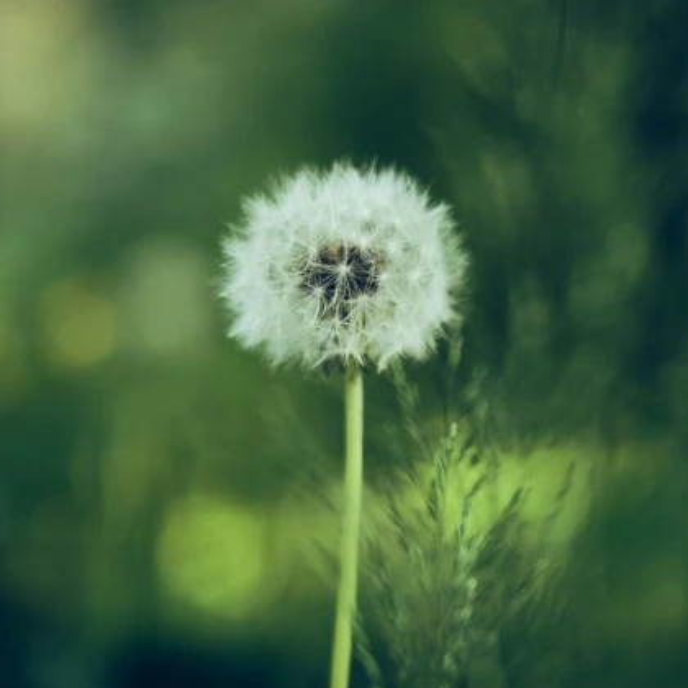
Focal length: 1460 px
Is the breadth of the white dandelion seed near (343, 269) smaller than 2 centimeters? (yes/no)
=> No.
